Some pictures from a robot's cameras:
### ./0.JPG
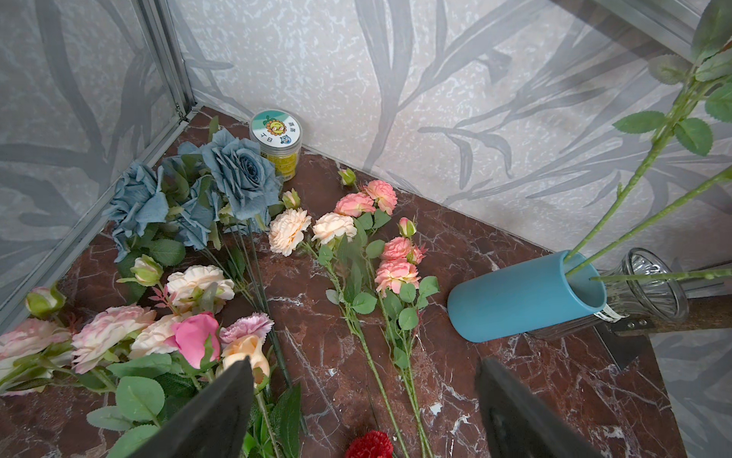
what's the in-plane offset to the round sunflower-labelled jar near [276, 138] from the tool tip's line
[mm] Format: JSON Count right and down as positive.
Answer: {"right_mm": -143, "down_mm": -21}
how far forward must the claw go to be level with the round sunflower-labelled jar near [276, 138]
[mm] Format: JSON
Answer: {"value_mm": 369}
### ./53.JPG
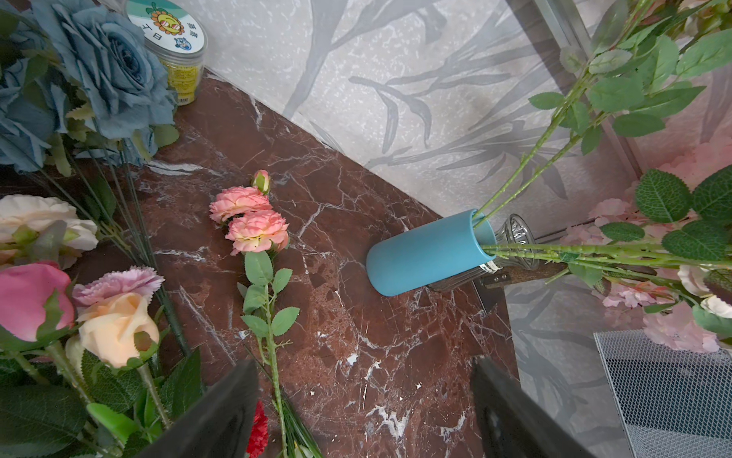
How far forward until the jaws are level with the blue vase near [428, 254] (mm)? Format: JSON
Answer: {"value_mm": 265}
